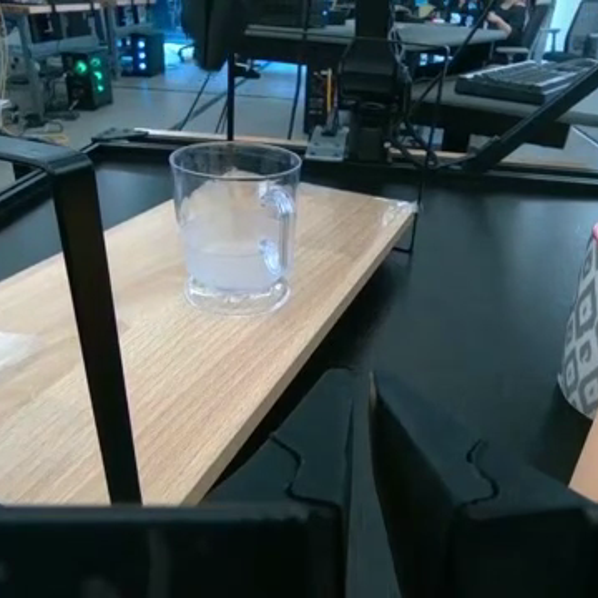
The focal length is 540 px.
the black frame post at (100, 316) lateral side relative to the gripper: left
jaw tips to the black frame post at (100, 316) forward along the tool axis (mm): 21
